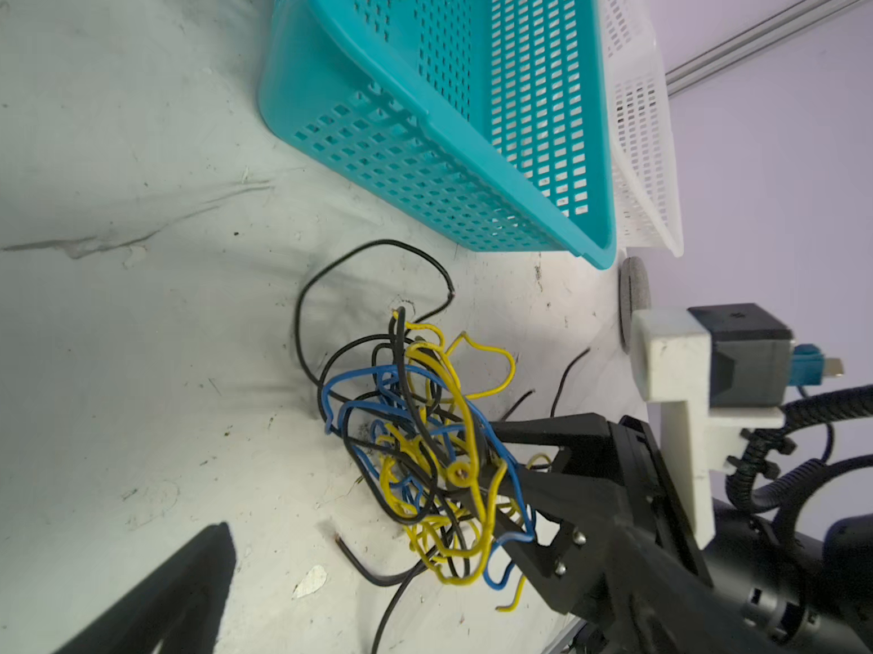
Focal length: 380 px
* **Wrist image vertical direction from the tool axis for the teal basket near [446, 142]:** Up.
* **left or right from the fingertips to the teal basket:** Right.
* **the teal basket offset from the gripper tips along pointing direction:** 10.1 centimetres.
